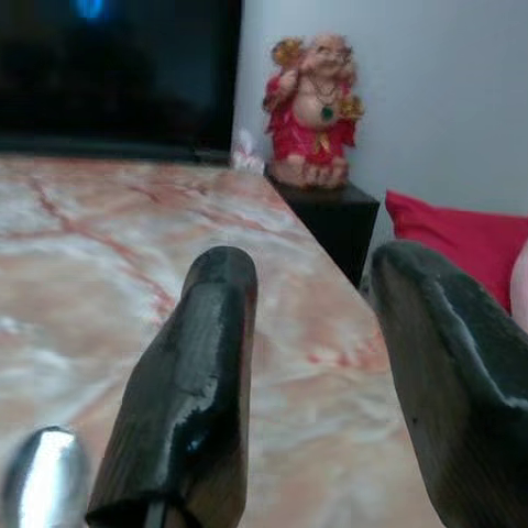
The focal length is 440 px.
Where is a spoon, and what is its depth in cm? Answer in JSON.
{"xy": [43, 474], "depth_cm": 20.5}
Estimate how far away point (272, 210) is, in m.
0.634
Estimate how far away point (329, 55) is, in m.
1.292
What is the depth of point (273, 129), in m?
1.383
